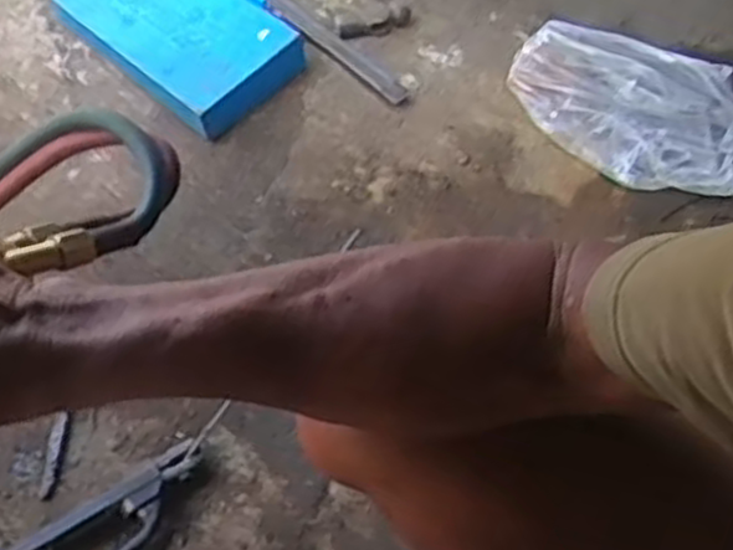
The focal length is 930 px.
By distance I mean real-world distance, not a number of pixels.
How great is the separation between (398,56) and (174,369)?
0.704 meters

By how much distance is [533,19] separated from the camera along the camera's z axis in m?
1.016

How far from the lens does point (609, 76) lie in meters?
0.933

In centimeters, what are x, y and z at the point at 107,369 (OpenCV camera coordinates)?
(-10.1, 3.7, 36.5)

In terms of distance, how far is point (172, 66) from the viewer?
100.1 centimetres

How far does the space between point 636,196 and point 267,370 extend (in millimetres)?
604

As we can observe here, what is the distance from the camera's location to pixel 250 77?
96.3cm

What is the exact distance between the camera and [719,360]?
311 millimetres

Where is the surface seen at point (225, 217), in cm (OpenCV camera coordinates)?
(-14.1, -5.7, 94.0)

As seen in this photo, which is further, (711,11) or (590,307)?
(711,11)

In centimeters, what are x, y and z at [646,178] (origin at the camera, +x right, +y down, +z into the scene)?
(27.3, -9.4, 90.4)

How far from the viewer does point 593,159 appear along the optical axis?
92.5 cm

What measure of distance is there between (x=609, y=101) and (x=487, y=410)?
0.601m

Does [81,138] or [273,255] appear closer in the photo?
[81,138]

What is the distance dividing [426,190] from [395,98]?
0.121 metres

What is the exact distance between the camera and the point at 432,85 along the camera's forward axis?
100.1cm

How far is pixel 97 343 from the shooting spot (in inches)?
14.22

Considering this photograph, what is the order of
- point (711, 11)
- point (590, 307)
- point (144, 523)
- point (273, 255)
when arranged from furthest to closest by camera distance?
1. point (711, 11)
2. point (273, 255)
3. point (144, 523)
4. point (590, 307)

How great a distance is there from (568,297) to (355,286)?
88mm

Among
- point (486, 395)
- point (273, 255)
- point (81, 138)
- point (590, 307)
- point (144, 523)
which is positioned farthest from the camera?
point (273, 255)

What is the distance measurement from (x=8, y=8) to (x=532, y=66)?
64.6cm

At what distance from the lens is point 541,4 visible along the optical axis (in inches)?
40.46

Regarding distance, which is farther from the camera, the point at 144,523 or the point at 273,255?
the point at 273,255
